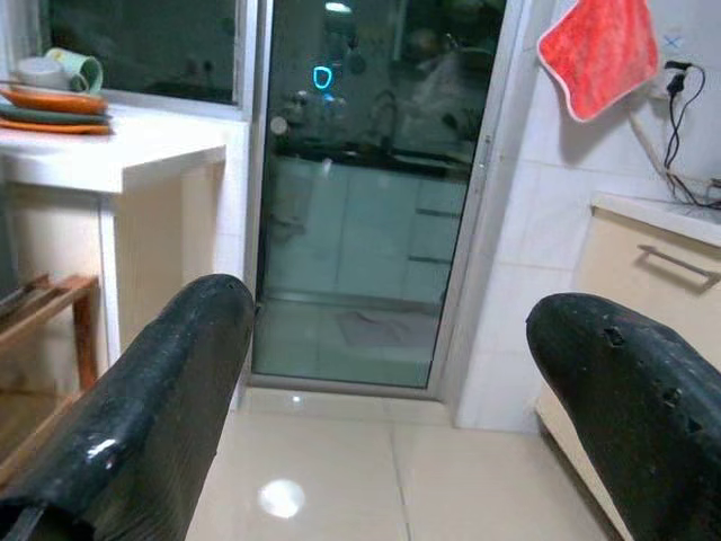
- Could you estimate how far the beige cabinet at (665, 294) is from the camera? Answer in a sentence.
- From where the picture was taken, the beige cabinet at (665, 294) is about 0.866 meters away.
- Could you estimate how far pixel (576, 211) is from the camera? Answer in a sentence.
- From where the picture was taken, pixel (576, 211) is about 1.053 meters away.
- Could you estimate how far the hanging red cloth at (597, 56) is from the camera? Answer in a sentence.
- From where the picture was taken, the hanging red cloth at (597, 56) is about 0.923 meters away.
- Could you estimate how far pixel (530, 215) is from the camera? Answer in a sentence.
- From where the picture was taken, pixel (530, 215) is about 1.072 meters away.
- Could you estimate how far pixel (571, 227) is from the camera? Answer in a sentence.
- From where the picture was taken, pixel (571, 227) is about 1.066 meters away.
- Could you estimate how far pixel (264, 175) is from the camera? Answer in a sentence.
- From where the picture was taken, pixel (264, 175) is about 1.173 meters away.
